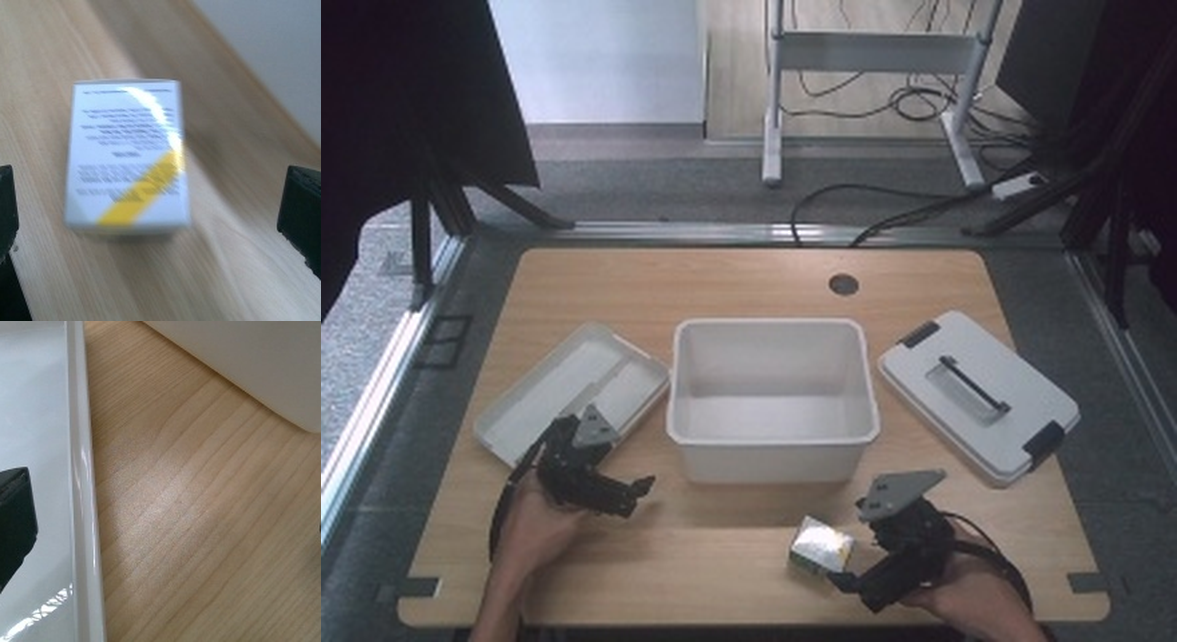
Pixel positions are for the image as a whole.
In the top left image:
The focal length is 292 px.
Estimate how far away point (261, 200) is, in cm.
14.8
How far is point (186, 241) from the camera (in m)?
0.144
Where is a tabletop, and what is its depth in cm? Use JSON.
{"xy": [32, 86], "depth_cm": 18.3}
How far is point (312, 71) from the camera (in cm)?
17.1
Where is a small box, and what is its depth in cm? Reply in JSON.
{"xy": [126, 157], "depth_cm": 11.4}
